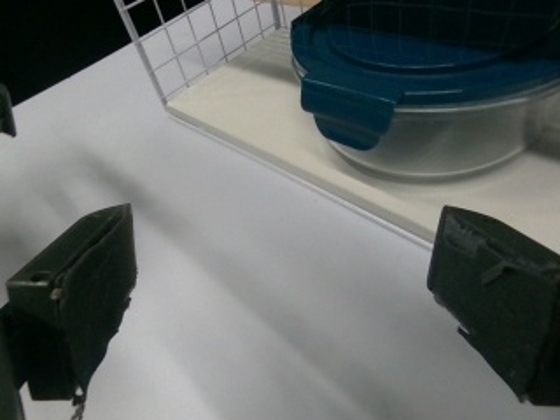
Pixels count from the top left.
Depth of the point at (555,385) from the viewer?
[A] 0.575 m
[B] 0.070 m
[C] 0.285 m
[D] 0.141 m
B
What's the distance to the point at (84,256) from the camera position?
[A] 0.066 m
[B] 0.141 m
A
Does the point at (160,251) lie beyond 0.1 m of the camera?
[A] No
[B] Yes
B
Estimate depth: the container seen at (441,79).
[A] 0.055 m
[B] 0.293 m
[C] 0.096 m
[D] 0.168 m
D
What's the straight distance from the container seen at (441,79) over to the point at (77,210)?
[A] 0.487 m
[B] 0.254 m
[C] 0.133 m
B
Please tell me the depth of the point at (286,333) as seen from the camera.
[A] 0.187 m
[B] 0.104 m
A
